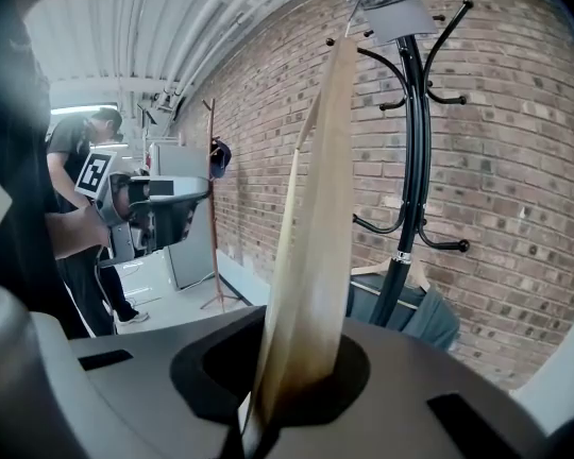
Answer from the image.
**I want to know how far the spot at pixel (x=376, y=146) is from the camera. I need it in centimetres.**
56.8 cm

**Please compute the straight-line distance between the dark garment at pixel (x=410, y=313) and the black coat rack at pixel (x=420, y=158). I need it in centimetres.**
42.9 cm

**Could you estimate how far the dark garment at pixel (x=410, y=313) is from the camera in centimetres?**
39.3 cm

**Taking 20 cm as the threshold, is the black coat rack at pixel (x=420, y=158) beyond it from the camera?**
Yes

